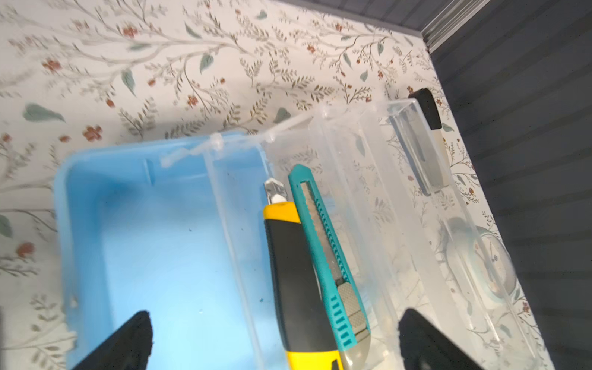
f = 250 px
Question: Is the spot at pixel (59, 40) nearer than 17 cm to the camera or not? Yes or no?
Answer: No

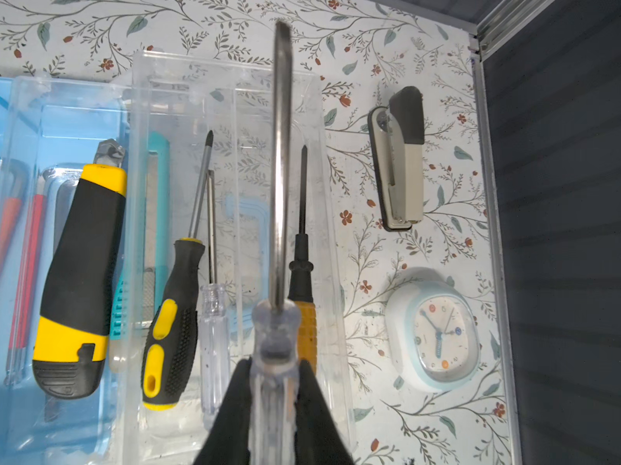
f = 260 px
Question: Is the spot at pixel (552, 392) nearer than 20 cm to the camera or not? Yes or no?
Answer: No

